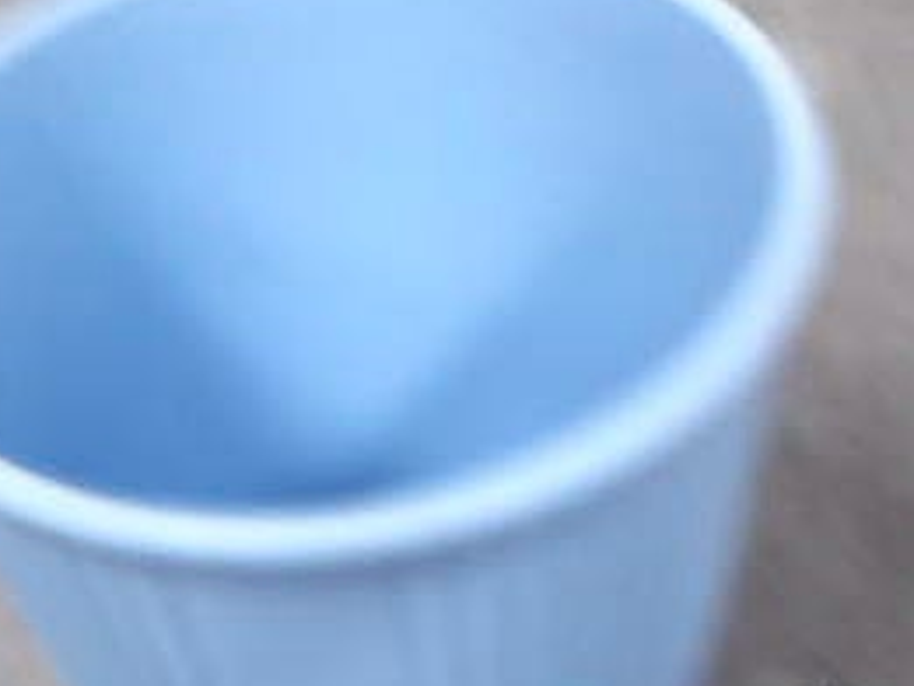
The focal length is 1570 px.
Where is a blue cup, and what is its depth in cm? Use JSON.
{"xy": [320, 285], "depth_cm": 18.1}
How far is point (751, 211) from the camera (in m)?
0.132
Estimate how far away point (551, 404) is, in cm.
17.7
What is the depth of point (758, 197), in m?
0.130
